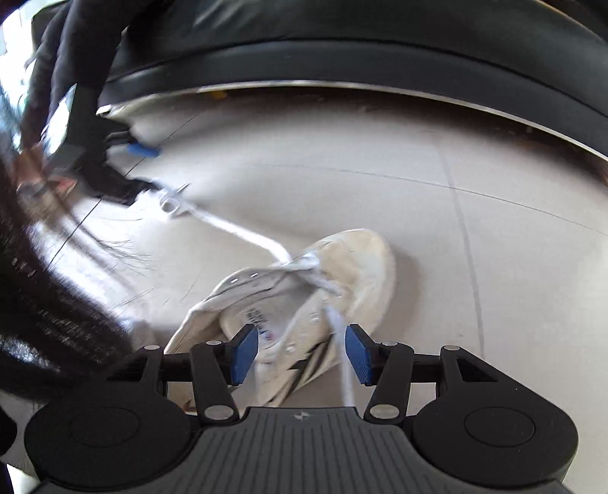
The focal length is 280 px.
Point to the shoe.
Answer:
[304, 304]

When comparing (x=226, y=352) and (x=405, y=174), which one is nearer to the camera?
(x=226, y=352)

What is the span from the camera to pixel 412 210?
36.3cm

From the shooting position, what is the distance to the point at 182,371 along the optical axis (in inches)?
3.36

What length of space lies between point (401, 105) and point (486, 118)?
0.25m

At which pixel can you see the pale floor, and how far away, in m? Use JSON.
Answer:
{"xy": [475, 247], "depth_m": 0.315}

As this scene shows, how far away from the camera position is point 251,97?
695 millimetres

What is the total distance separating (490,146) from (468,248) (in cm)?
35.4

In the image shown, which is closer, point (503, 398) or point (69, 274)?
point (503, 398)

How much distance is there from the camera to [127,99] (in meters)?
0.55

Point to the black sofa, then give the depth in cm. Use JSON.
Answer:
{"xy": [361, 46], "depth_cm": 37.5}

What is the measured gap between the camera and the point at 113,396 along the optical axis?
0.05 m

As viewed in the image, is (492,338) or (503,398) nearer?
(503,398)

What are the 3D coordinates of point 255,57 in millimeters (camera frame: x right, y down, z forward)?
(-96, -399, 431)

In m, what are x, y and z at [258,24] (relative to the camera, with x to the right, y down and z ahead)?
(-0.084, -0.436, 0.369)

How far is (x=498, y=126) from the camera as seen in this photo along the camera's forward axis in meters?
0.55

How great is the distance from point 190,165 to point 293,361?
1.456ft

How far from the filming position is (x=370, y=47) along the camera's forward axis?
1.223 feet

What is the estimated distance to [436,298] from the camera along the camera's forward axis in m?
0.28

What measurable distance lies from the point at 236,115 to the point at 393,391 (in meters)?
0.71
